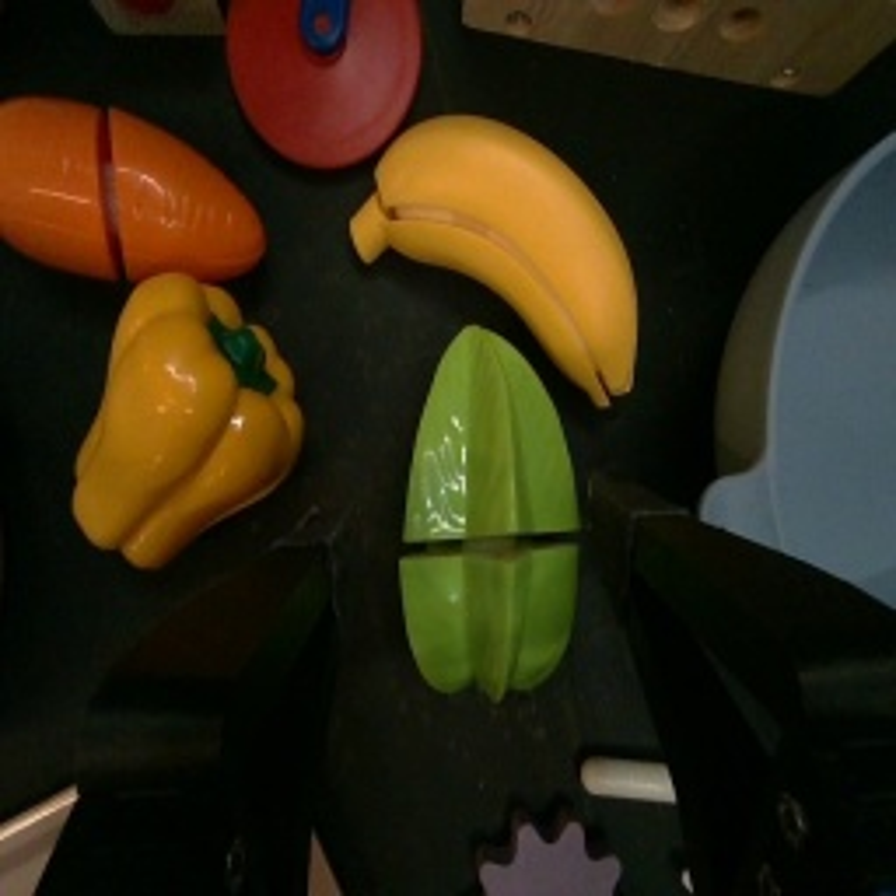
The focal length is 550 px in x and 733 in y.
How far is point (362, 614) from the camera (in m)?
0.17
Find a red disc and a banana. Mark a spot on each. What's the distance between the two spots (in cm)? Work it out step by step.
Red disc: at (323, 64), depth ≈ 16.1 cm
Banana: at (530, 232), depth ≈ 14.9 cm
Difference across the image ≈ 7.2 cm
Depth difference = 16.1 - 14.9 = 1.2 cm
Straight-line distance = √(difference across the image² + depth difference²) = √(7.2² + 1.2²) = 7.3 cm
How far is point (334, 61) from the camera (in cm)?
16.2
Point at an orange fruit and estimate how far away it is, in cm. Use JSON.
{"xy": [120, 190], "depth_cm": 13.7}
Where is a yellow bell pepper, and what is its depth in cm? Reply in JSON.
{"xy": [183, 425], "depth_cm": 12.3}
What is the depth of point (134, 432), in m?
0.12
